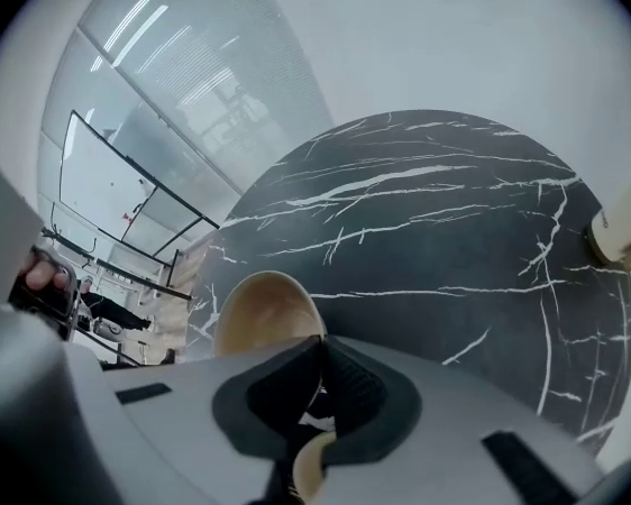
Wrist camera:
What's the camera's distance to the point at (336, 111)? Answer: The camera is 109.7 centimetres from the point at (336, 111).
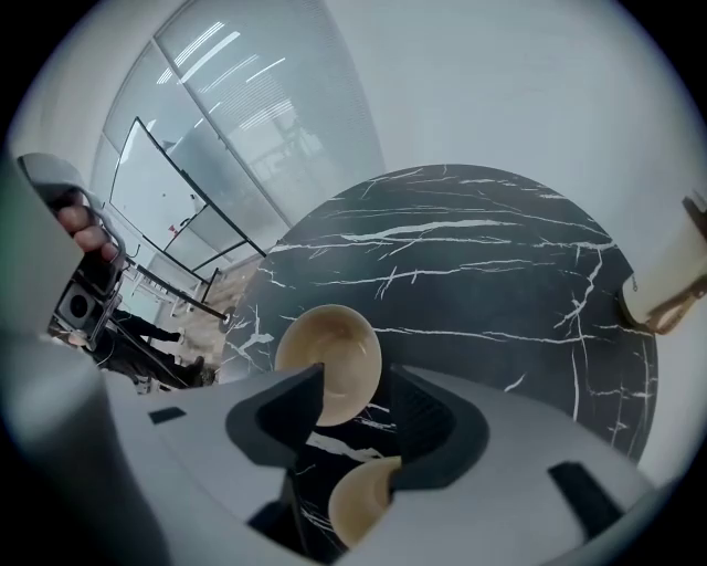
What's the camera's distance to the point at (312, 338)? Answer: The camera is 19.4 centimetres from the point at (312, 338).
